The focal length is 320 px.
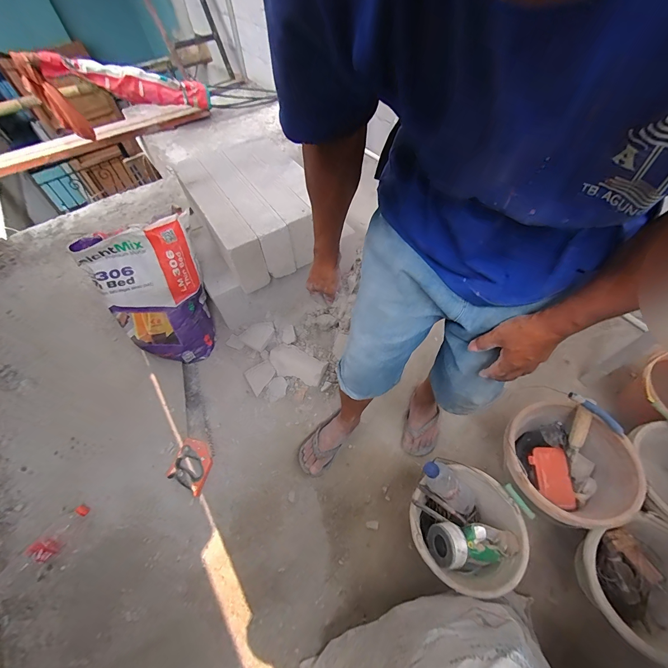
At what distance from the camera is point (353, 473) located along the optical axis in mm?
956

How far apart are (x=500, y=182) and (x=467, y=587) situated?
80.2 cm

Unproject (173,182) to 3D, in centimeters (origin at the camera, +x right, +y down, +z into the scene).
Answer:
(-98.1, -92.6, 196.7)

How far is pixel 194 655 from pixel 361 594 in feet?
1.322

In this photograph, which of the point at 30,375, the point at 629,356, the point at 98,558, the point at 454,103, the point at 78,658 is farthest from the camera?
the point at 30,375

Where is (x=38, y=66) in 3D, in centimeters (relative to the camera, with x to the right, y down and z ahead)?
(-155.1, -140.1, 168.6)

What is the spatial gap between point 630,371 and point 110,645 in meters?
1.662

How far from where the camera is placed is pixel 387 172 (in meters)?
0.499

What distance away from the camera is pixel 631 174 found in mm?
234

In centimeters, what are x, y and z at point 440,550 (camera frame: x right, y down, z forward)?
(24.6, 50.4, 74.7)

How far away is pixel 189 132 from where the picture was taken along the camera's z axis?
2.230 metres

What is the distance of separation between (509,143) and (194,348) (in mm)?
1131

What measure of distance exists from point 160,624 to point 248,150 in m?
1.496

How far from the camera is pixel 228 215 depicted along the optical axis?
41.69 inches

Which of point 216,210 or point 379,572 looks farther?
point 216,210

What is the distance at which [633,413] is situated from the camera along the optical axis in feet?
3.344

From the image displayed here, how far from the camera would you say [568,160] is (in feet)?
0.857

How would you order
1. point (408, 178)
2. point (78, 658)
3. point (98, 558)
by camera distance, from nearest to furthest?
point (408, 178), point (78, 658), point (98, 558)

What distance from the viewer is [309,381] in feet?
3.641

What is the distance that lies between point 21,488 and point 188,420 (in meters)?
0.500

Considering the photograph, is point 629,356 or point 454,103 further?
point 629,356

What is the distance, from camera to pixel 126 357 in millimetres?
1229

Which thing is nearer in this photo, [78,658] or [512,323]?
[512,323]
